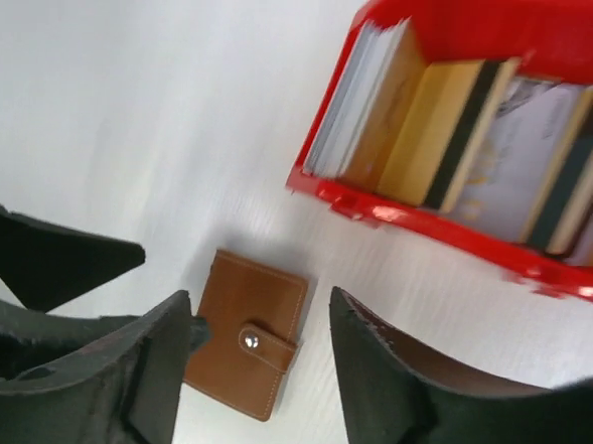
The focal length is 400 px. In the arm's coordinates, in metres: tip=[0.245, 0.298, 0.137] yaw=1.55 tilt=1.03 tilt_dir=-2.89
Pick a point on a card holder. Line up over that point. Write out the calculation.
Card holder: at (252, 301)
Where the gripper would land: (341, 292)
Error right in the picture: about -0.061 m
Error up in the picture: about -0.006 m
Picture right, in the arm's axes = (cos(yaw), sin(yaw)) = (cos(1.55), sin(1.55)) = (0.021, 1.000)
Picture up, in the arm's axes = (-sin(yaw), cos(yaw)) = (-1.000, 0.021)
Move = error right * picture right + error up * picture up = -0.061 * (0.021, 1.000) + (-0.006) * (-1.000, 0.021) = (0.005, -0.061) m
Target = tip + move = (0.245, 0.298) + (0.005, -0.061) = (0.250, 0.237) m
Length of the move = sqrt(0.005^2 + (-0.061)^2) = 0.061 m
Lined up to begin with (within 0.02 m)? 0.061 >= 0.02, so no
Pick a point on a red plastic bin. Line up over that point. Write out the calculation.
Red plastic bin: at (547, 32)
Where the gripper would land: (341, 292)
Error right in the picture: about 0.111 m
Error up in the picture: about 0.120 m
Picture right, in the arm's axes = (cos(yaw), sin(yaw)) = (cos(1.55), sin(1.55)) = (0.021, 1.000)
Picture up, in the arm's axes = (-sin(yaw), cos(yaw)) = (-1.000, 0.021)
Move = error right * picture right + error up * picture up = 0.111 * (0.021, 1.000) + 0.120 * (-1.000, 0.021) = (-0.118, 0.114) m
Target = tip + move = (0.245, 0.298) + (-0.118, 0.114) = (0.127, 0.412) m
Length of the move = sqrt((-0.118)^2 + 0.114^2) = 0.164 m
Lined up to begin with (within 0.02 m)? 0.164 >= 0.02, so no
